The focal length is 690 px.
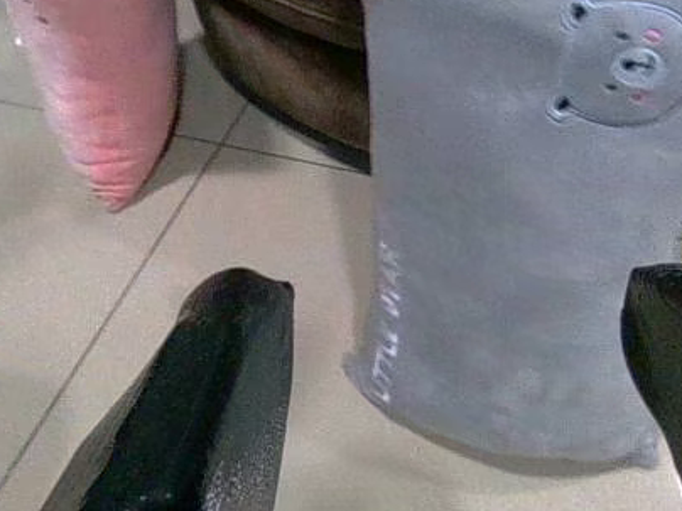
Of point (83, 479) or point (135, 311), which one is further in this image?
point (135, 311)

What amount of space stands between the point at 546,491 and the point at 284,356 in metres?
0.516

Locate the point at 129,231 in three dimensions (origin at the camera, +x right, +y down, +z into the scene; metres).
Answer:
(-0.230, -0.026, 0.778)

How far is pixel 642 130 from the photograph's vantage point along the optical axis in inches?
15.25

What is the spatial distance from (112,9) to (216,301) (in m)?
0.613

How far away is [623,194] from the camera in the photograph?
0.408 metres

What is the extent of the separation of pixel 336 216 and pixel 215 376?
692 mm

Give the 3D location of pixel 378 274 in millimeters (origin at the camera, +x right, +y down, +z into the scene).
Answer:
(30, 15, 530)

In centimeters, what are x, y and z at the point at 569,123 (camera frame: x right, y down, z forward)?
(13.6, -7.8, 39.6)

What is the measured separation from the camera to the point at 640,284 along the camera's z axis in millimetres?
95

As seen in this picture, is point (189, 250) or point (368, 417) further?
point (189, 250)

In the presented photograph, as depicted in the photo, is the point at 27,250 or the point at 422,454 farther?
the point at 27,250

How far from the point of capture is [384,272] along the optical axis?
0.520 meters

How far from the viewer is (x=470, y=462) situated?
572mm

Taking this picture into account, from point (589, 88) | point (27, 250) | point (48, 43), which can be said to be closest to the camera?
point (589, 88)

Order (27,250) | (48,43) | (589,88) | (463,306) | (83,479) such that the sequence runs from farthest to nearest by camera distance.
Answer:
(27,250), (48,43), (463,306), (589,88), (83,479)

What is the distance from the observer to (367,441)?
59.8 cm

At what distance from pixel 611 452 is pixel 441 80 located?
0.318 meters

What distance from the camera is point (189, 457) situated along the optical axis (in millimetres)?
63

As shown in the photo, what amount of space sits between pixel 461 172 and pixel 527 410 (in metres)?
0.189

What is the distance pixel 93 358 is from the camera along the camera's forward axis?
0.687 m

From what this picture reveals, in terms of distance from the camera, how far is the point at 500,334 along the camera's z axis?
0.475 metres

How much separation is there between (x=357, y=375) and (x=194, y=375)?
56.5 centimetres
